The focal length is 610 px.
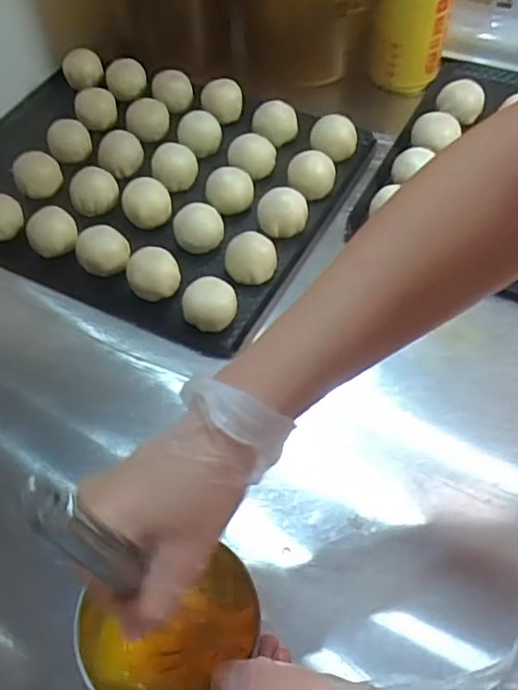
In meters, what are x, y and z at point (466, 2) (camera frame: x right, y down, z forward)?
(0.267, -0.442, 0.817)

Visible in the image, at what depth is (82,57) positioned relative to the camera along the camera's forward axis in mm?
836

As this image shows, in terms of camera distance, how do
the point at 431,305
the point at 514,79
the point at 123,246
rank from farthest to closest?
the point at 514,79 → the point at 123,246 → the point at 431,305

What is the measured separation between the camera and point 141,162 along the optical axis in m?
0.73

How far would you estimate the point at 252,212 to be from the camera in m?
0.68

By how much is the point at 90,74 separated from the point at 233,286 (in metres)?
0.45

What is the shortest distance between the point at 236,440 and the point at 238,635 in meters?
0.17

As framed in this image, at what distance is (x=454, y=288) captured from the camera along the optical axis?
30.6 centimetres

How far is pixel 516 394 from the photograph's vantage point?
0.53 m

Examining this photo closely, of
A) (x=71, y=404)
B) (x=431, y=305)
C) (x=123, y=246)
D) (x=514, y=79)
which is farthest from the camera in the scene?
(x=514, y=79)

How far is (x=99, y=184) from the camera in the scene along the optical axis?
0.67 metres

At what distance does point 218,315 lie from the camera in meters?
0.57

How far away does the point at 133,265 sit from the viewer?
0.59 meters

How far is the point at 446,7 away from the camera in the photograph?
73.3 cm

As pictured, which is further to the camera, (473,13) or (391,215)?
(473,13)

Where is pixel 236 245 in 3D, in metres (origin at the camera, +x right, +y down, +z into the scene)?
(-0.023, -0.098, 0.608)

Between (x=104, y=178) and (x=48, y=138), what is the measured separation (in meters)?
0.12

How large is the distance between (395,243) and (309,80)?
62.0cm

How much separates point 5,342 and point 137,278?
0.16m

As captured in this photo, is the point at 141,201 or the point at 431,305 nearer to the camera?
the point at 431,305

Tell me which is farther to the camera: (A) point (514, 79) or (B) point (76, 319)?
(A) point (514, 79)

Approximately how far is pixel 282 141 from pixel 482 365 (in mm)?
376

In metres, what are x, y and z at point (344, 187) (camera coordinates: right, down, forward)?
(0.094, -0.175, 0.691)
